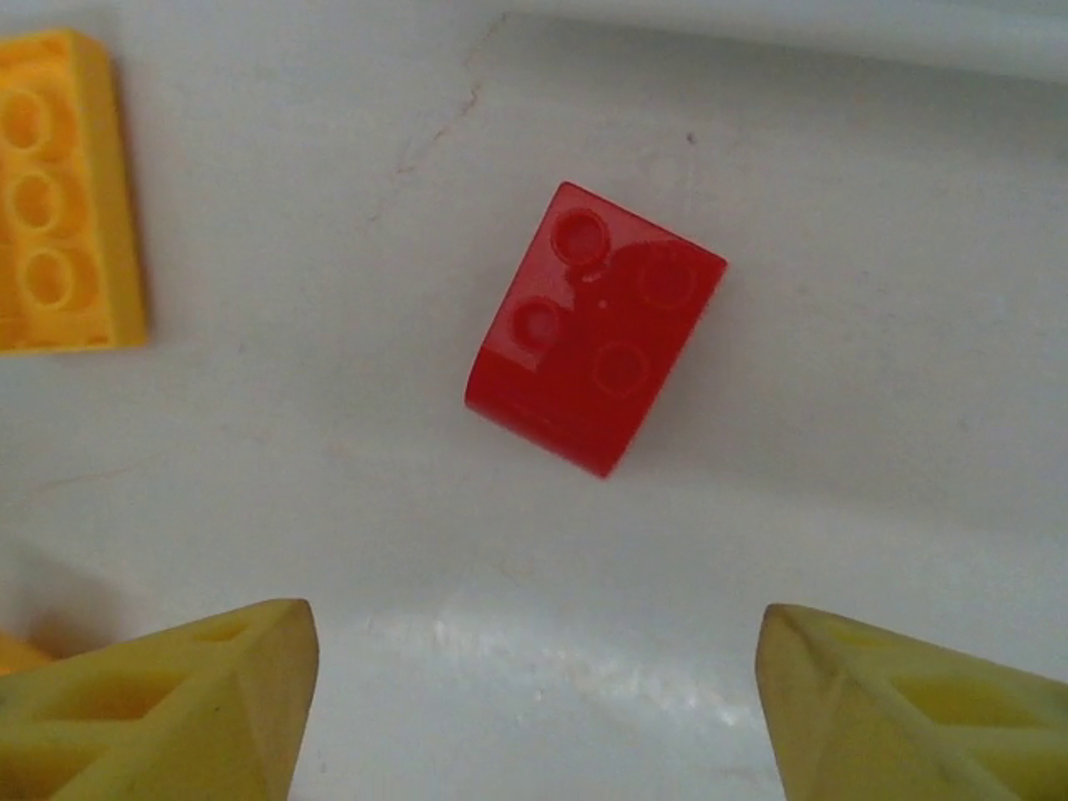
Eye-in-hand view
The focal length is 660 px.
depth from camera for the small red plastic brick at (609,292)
About 0.111 meters.
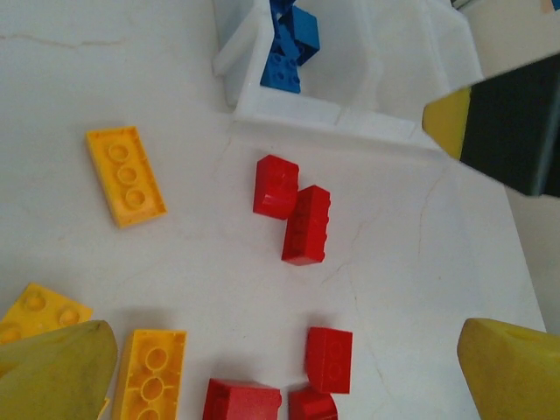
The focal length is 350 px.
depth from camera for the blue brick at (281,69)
About 0.288 meters.
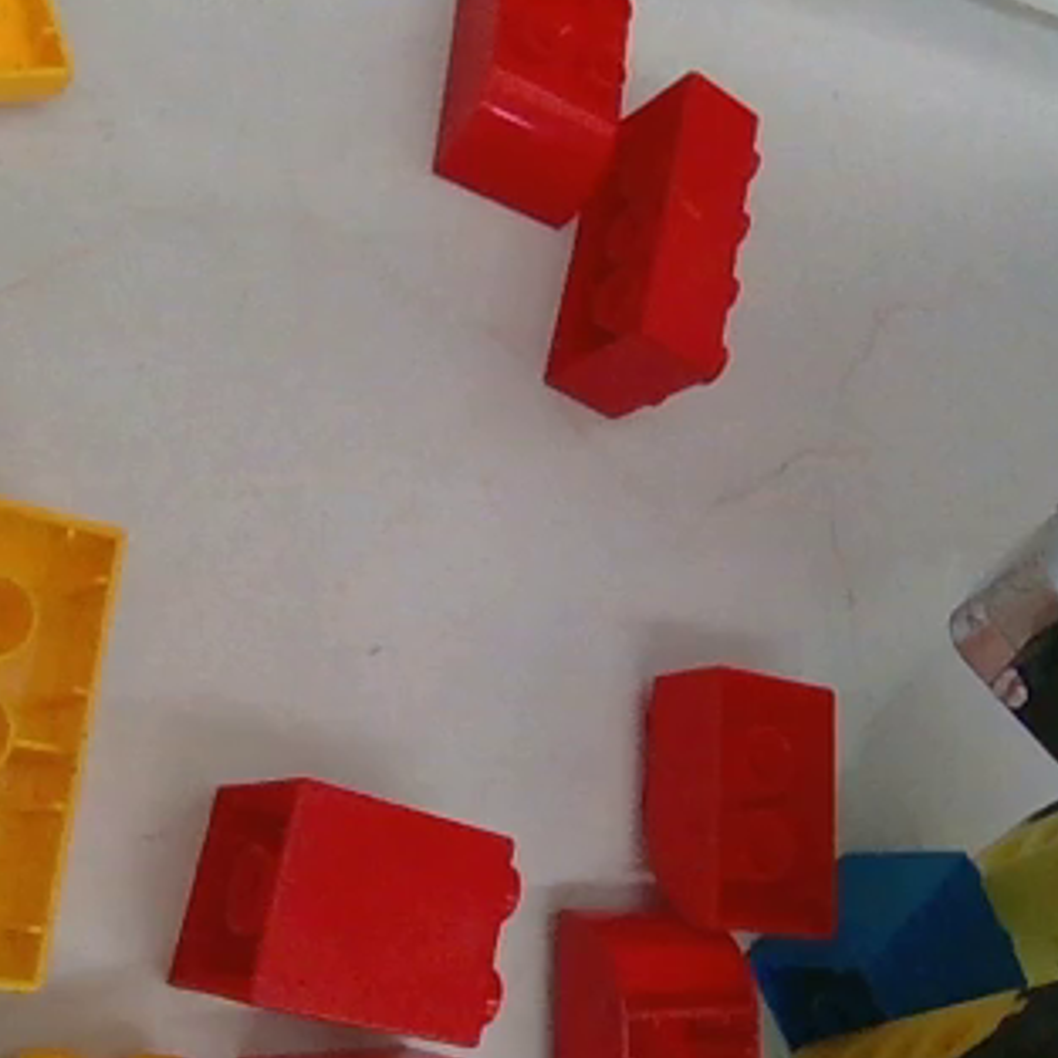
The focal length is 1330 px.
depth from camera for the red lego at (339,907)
About 0.189 meters.
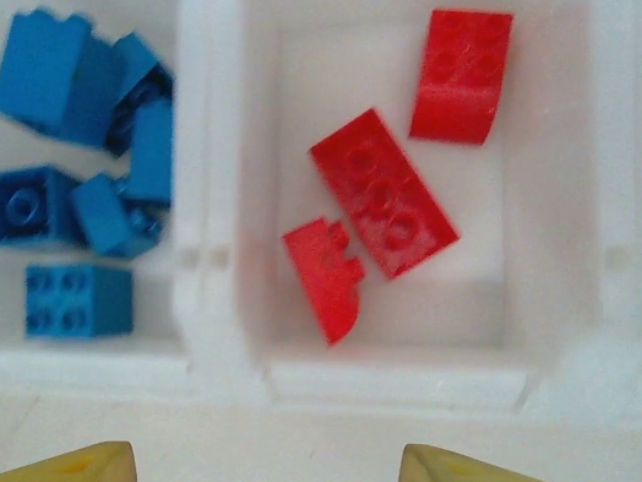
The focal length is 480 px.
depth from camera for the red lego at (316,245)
About 0.185 meters.
